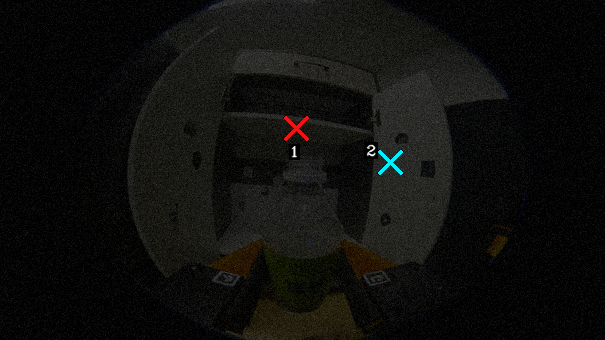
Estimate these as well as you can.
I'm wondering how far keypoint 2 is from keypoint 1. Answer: 0.320 meters
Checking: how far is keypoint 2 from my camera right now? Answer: 0.361 meters
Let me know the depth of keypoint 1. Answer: 0.485 meters
